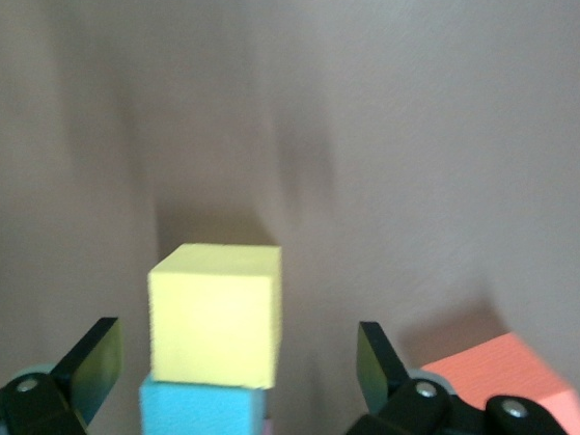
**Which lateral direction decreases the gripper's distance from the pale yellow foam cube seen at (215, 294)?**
left

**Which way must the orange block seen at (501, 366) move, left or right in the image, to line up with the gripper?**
left

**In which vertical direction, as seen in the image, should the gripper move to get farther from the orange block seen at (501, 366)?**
up

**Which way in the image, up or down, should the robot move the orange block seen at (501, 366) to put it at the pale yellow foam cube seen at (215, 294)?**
up

